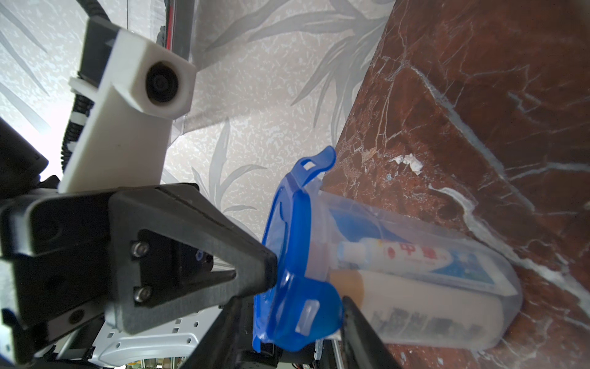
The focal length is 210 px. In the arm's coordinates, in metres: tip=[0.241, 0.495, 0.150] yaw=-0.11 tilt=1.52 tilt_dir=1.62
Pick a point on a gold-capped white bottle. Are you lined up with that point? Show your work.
Gold-capped white bottle: at (414, 306)
Going straight down, the gripper lands at: (388, 322)
Gap right in the image ≈ 0.010 m
Gap up in the image ≈ 0.005 m
Image right, in the arm's axes = (cos(yaw), sin(yaw)) = (cos(-0.11), sin(-0.11)) = (0.994, -0.110)
Image up, in the arm's axes = (-sin(yaw), cos(yaw)) = (0.110, 0.994)
Move = gap right × image right + gap up × image up = 0.010 × (0.994, -0.110) + 0.005 × (0.110, 0.994) = (0.010, 0.004) m
Goal = tip + move = (0.241, 0.495) + (0.010, 0.004) = (0.251, 0.499) m
Length of the move = √(0.010² + 0.004²) = 0.011 m
Lined up (within 0.02 m)? 0.011 < 0.02, so yes
